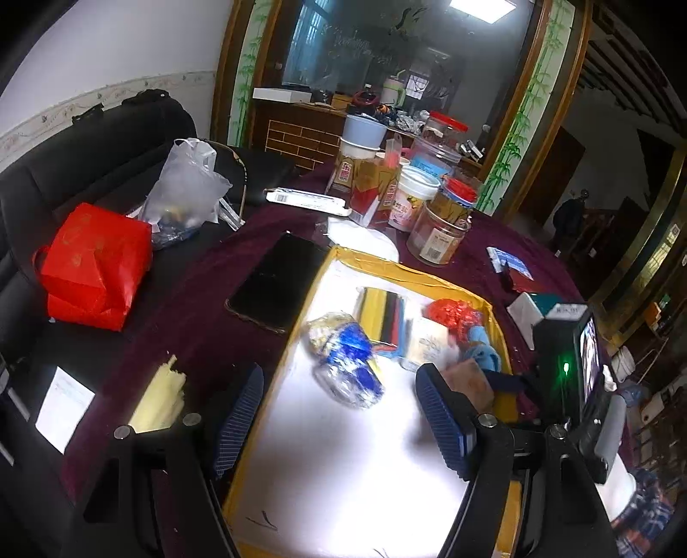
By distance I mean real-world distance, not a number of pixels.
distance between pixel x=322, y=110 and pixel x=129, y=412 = 131 centimeters
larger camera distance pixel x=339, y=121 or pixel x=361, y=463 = pixel x=339, y=121
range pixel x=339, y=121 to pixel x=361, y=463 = 128 centimeters
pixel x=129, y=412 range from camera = 15 centimeters
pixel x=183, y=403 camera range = 18 centimeters
